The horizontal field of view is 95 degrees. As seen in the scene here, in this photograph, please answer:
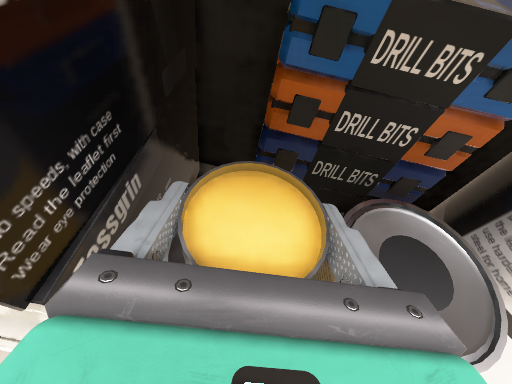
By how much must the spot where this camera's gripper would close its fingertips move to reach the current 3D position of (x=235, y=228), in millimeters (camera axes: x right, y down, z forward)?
(-11, 13, -23)

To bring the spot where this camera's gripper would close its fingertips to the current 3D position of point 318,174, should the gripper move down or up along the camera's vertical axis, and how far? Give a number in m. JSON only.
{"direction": "up", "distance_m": 0.029}

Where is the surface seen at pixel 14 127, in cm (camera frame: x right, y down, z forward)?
(-12.7, -3.4, 12.4)

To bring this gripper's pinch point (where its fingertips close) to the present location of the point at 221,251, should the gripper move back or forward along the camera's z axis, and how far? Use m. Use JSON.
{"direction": "back", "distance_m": 0.033}

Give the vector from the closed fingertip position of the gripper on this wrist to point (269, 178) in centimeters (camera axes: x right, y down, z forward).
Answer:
(1.1, -1.9, 0.5)

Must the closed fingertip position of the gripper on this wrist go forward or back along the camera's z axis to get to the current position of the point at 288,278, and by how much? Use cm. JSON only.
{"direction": "back", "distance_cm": 8.8}

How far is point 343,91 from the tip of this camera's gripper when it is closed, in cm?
12.0

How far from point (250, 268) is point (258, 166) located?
72 mm

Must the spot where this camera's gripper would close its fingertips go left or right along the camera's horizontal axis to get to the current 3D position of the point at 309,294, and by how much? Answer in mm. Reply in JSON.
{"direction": "right", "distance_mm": 17}

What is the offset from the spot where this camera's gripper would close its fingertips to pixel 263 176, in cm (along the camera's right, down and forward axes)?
(0.6, -2.0, 0.6)

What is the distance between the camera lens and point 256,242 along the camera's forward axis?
0.138 m

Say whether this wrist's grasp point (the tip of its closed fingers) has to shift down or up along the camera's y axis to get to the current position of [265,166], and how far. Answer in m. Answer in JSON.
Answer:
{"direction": "up", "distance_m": 0.027}

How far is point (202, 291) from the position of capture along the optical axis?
0.067m

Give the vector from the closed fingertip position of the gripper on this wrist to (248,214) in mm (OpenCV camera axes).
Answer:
(-4, 5, -15)

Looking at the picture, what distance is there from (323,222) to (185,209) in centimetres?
8.6

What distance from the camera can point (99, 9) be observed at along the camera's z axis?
0.160 meters

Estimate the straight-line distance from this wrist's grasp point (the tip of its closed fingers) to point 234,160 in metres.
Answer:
0.429

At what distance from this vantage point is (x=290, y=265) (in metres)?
0.133

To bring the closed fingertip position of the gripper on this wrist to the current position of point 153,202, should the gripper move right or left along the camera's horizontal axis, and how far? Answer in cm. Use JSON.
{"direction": "left", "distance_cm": 5.4}

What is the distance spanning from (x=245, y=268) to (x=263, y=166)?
7.3 centimetres
